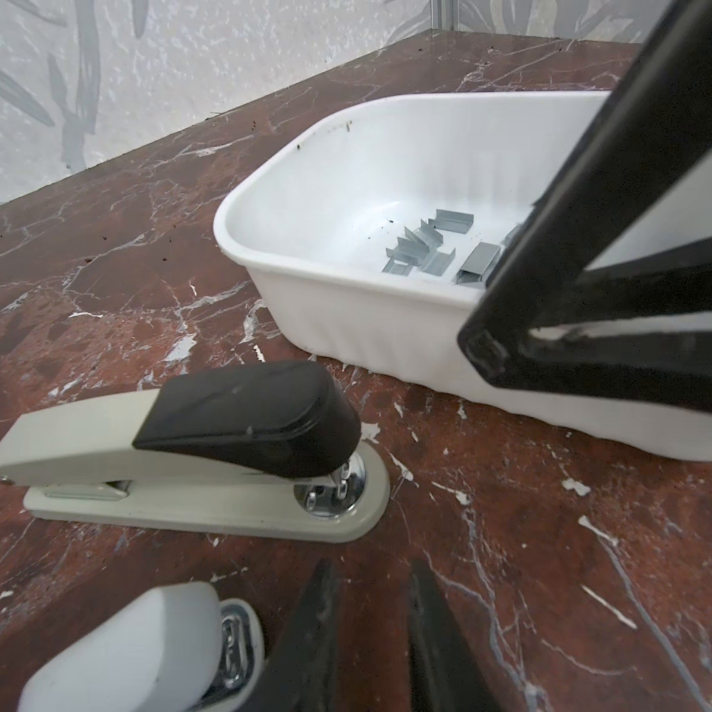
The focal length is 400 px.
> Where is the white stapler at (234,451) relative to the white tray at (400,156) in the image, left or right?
left
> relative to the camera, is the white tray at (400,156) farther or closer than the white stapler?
farther
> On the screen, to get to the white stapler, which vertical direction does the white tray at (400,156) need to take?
down
